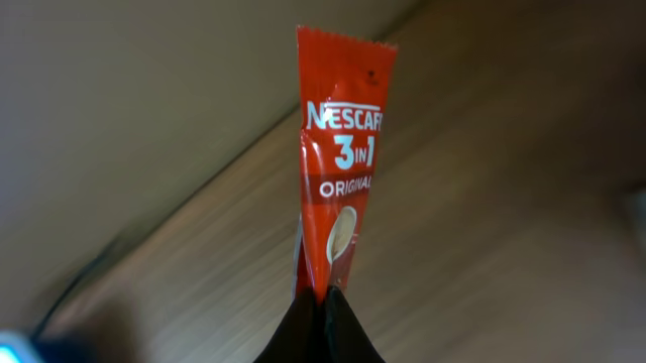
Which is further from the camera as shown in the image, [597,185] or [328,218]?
[597,185]

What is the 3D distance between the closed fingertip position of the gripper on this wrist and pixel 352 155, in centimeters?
4.4

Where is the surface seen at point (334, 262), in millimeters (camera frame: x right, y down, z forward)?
(4, 22, 87)

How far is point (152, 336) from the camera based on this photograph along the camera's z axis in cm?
34.2

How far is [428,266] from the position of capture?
0.302m

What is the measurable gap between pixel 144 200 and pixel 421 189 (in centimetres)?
29.5

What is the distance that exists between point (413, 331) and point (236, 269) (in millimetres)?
183

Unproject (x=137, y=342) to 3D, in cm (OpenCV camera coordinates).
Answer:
(-19.3, 17.2, 34.4)

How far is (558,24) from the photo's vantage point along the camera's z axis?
0.345m

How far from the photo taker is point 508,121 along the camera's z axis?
0.326 meters

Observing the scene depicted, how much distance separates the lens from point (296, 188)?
356 millimetres

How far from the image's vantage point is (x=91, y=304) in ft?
1.217

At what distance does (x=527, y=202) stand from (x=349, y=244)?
27.8cm

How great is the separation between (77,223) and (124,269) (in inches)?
3.20

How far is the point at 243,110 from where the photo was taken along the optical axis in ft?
1.152

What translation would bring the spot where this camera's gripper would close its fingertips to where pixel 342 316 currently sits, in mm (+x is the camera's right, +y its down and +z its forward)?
(5, -5, -23)

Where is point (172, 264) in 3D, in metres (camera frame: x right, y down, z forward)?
(-0.164, 0.093, 0.362)

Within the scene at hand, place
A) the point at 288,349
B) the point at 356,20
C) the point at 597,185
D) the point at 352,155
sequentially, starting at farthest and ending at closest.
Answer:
the point at 356,20
the point at 597,185
the point at 352,155
the point at 288,349

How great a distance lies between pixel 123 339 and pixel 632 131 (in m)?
0.544

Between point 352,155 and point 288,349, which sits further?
point 352,155

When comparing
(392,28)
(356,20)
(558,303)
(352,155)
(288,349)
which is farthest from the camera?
(392,28)

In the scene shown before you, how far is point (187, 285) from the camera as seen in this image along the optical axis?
350mm

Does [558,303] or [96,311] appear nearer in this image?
[558,303]

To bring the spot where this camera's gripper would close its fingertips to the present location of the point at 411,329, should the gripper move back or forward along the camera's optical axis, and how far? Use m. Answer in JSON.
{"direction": "forward", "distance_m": 0.194}

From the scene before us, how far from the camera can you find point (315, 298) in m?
0.085

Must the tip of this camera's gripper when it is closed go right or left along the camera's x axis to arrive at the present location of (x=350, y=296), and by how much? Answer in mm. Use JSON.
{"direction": "right", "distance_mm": 29}

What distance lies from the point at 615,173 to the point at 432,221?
16.4 cm
